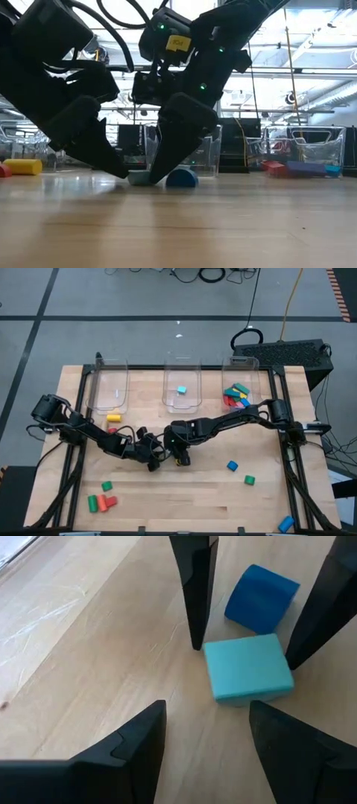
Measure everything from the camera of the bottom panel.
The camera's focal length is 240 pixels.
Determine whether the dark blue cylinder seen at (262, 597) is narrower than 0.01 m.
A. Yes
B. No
B

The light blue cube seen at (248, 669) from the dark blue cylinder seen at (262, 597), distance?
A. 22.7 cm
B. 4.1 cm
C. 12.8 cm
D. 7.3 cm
B

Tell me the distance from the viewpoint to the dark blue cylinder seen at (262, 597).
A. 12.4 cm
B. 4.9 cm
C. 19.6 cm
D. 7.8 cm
A

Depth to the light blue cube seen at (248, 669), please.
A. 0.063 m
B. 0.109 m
B

